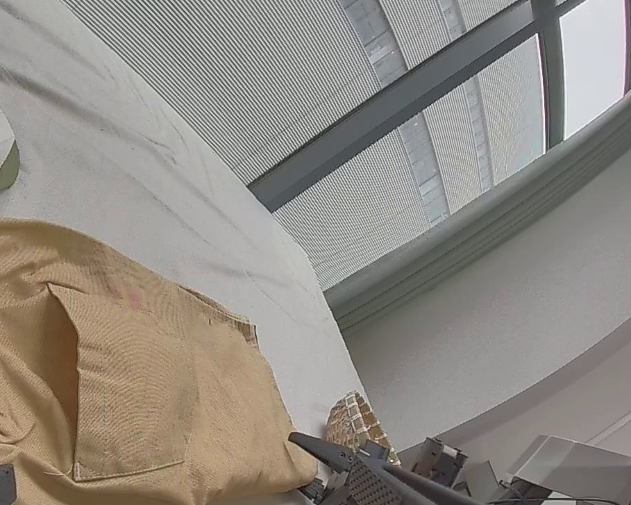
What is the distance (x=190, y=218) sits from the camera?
57.1 centimetres

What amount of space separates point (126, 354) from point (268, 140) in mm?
1359

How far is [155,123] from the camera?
0.740 meters

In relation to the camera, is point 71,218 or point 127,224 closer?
point 71,218

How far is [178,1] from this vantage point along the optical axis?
3.116 ft

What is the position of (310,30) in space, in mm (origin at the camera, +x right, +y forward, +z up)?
(30, 1216, 777)

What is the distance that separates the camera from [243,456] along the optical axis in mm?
273

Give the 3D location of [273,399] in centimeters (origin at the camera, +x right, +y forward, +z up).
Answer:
(-4.6, 43.9, -18.6)

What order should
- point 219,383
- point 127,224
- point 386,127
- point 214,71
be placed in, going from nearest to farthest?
point 219,383
point 127,224
point 214,71
point 386,127

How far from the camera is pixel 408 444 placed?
73.39 inches

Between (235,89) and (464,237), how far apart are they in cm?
139.5

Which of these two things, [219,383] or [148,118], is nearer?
[219,383]

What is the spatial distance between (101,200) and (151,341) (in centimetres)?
22.0

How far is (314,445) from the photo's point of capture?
385 mm

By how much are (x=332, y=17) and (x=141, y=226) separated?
3.845ft

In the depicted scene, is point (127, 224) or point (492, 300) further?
point (492, 300)

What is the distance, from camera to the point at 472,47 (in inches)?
56.97

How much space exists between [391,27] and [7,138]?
1.455 metres

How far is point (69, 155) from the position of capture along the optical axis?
0.334m

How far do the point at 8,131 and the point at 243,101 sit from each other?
113.3cm

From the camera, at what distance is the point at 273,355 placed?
0.589m

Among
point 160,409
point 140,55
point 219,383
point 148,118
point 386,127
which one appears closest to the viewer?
point 160,409

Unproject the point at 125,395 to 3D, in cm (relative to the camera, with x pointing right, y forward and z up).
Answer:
(-10.0, 16.7, -7.9)
